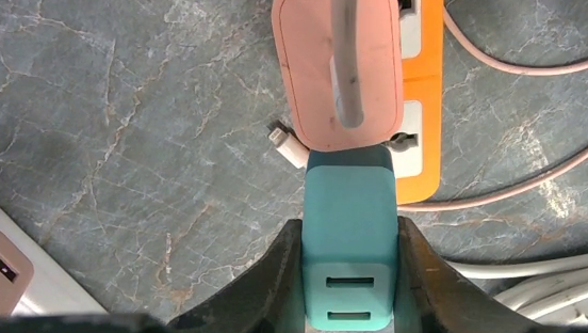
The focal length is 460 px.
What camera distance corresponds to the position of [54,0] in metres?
0.167

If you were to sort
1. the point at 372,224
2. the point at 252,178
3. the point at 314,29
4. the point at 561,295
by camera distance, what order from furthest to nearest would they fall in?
the point at 561,295 → the point at 252,178 → the point at 372,224 → the point at 314,29

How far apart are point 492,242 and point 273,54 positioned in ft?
0.521

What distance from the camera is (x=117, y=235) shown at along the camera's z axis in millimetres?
231

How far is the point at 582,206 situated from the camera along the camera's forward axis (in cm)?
23.0

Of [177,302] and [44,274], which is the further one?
[177,302]

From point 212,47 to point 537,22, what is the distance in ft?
0.416

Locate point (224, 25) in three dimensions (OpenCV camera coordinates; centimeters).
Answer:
(-2.5, -5.1, 17.2)

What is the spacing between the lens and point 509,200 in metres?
0.225

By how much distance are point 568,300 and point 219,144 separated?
20.2cm

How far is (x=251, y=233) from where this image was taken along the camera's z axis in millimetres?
233

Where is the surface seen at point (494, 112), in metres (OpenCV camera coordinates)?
(0.089, -0.024, 0.195)

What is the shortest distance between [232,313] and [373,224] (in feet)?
0.177

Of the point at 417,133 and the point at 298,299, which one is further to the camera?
the point at 417,133

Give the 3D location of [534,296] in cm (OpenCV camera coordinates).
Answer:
(13.7, 7.4, 24.6)

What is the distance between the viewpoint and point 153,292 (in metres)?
0.257

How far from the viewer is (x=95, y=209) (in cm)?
22.2

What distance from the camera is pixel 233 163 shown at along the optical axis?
208mm

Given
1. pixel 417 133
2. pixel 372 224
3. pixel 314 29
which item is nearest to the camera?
pixel 314 29

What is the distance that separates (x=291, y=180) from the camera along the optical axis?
0.705ft
